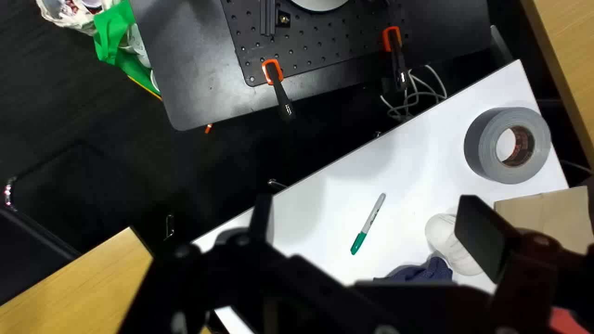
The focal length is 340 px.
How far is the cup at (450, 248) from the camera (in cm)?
60.4
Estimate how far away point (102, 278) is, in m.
0.63
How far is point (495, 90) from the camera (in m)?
0.66
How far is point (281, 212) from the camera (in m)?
0.65
